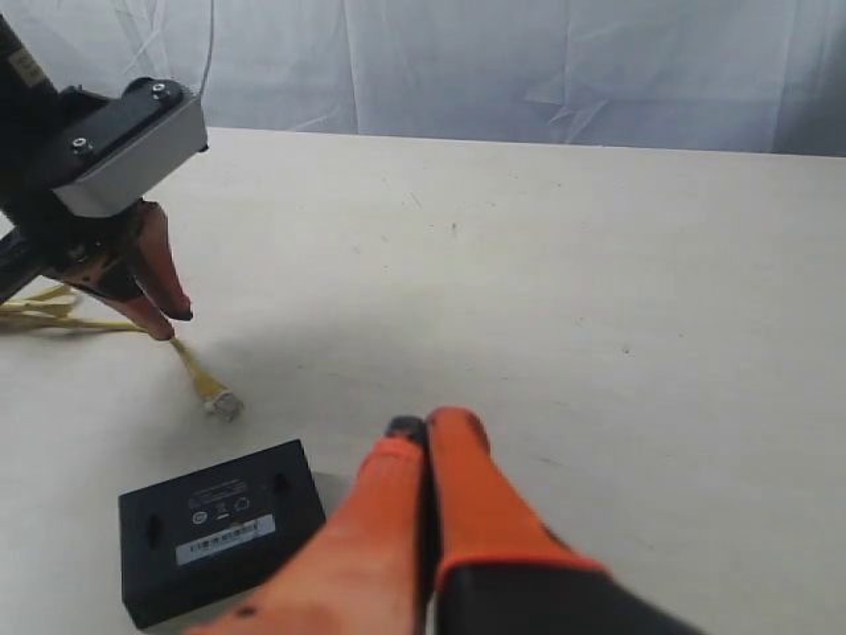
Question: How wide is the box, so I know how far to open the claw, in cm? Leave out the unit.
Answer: 5.9

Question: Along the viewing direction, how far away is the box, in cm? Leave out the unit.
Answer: 28.0

